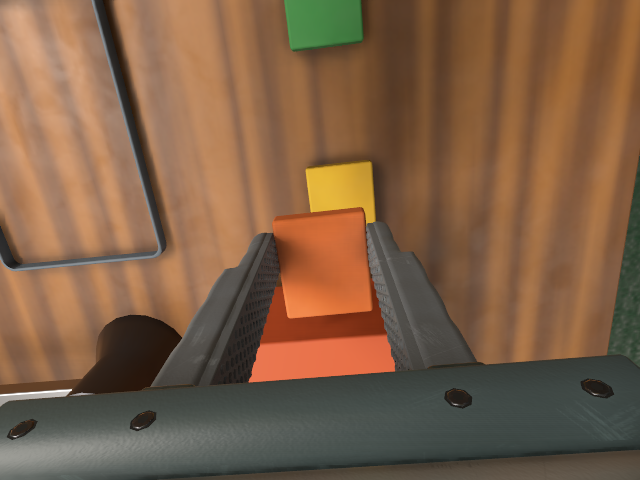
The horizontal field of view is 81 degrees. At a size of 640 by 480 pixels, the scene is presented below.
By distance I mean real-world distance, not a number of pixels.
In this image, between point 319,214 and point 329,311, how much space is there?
0.06m

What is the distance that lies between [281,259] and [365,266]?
46mm

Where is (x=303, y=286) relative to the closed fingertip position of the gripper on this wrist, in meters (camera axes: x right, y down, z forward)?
(-0.010, 0.022, 0.004)

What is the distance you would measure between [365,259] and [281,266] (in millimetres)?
46

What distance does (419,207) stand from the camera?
0.986ft

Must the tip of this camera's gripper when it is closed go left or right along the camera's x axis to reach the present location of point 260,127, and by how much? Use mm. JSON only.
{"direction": "left", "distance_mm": 46}

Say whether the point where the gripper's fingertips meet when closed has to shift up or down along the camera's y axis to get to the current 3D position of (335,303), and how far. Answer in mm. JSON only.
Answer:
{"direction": "down", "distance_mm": 32}

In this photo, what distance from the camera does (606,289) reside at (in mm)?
319

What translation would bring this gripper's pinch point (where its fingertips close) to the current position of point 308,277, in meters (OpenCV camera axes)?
(-0.008, 0.017, 0.002)

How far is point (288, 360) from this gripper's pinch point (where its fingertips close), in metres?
0.08

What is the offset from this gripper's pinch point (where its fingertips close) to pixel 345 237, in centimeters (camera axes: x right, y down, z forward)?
(1.2, -0.6, -0.7)

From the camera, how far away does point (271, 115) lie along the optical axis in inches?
11.05

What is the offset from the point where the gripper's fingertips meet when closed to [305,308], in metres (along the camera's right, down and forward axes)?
(-0.009, 0.035, 0.008)

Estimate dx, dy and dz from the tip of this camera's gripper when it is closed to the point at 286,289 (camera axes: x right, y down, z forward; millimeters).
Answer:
(-20, 24, 4)

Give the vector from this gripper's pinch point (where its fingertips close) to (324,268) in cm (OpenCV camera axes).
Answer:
(0.1, 1.1, 0.0)

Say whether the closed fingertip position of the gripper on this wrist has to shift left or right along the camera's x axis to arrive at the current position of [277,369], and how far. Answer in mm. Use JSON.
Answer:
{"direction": "left", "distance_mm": 28}

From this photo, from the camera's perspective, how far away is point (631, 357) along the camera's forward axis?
4.151ft

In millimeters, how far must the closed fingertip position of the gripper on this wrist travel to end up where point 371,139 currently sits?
117

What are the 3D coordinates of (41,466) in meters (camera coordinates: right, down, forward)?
(-0.047, 0.038, 0.064)

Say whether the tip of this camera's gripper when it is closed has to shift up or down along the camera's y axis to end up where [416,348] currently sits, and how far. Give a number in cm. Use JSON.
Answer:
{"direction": "down", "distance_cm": 2.4}
